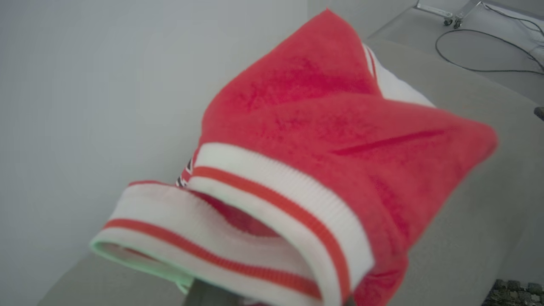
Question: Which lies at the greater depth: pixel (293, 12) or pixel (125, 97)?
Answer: pixel (293, 12)

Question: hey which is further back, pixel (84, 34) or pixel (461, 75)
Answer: pixel (461, 75)

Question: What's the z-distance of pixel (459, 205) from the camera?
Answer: 33.3 cm

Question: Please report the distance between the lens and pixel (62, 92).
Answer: 32.0 cm

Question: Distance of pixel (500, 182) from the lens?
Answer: 35.9 cm

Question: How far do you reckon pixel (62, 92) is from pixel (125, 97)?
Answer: 9.1 cm

